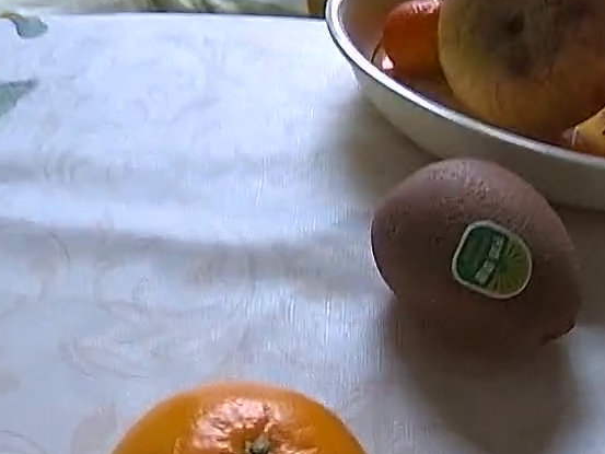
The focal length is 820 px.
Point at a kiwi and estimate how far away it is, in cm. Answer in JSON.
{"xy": [470, 248], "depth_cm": 20.0}
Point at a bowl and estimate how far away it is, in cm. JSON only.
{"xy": [592, 178], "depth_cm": 23.3}
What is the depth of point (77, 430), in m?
0.208
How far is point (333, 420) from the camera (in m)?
0.151
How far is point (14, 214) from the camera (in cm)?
27.1
